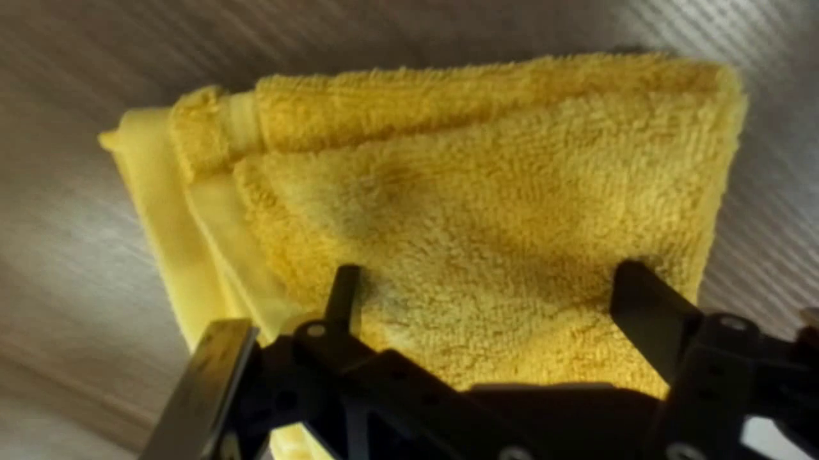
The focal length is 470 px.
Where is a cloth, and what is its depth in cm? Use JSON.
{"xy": [499, 204], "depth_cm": 14.6}
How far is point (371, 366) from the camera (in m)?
0.09
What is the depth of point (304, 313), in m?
0.16
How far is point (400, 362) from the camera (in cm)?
9.4
